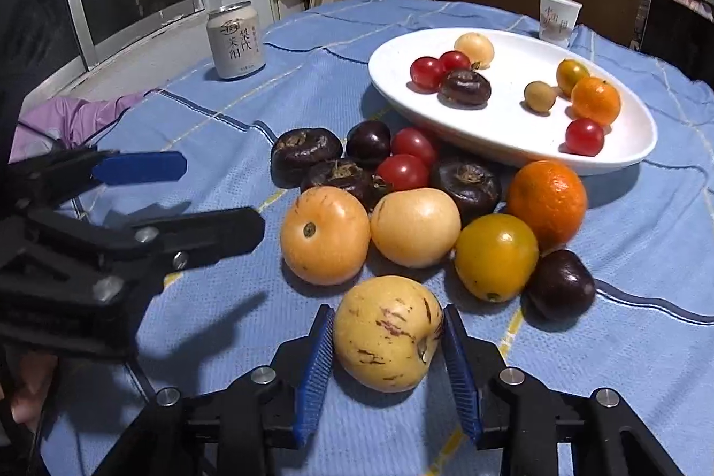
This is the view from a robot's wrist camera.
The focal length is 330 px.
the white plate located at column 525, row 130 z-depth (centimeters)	22.8
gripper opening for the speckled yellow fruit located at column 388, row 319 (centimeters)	3.7
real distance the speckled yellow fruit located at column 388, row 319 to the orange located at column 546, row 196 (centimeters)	9.5
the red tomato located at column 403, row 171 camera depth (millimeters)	171
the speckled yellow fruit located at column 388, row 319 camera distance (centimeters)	10.2
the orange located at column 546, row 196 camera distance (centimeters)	14.2
